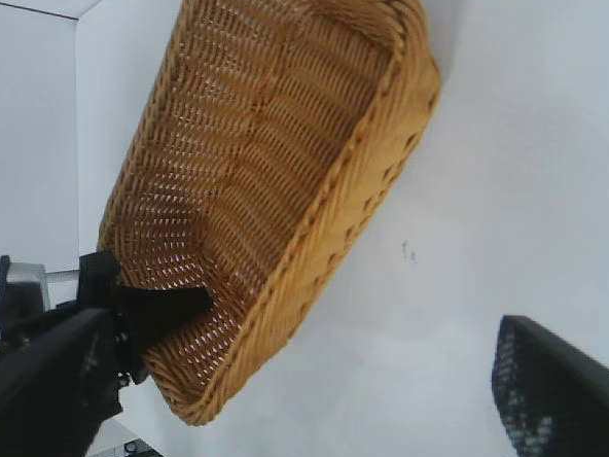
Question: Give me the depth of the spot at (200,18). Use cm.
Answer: About 39.2 cm

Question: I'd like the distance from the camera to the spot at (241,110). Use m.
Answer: About 0.446 m

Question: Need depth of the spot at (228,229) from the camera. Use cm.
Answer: About 48.4 cm

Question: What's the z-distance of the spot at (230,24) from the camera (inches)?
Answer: About 15.8 in

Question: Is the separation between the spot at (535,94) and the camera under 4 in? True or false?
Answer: False

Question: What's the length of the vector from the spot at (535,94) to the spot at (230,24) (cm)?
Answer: About 22.9 cm

